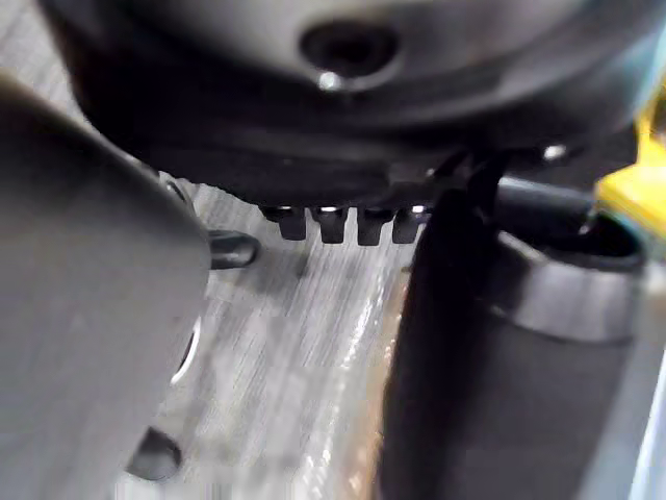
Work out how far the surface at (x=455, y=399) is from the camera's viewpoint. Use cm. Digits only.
5.1
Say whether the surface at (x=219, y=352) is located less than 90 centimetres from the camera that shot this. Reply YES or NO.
YES
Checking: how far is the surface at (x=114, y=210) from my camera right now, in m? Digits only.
0.121
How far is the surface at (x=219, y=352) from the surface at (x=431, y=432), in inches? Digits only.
23.9
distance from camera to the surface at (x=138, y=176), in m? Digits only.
0.113
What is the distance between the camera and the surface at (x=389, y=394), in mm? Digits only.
67
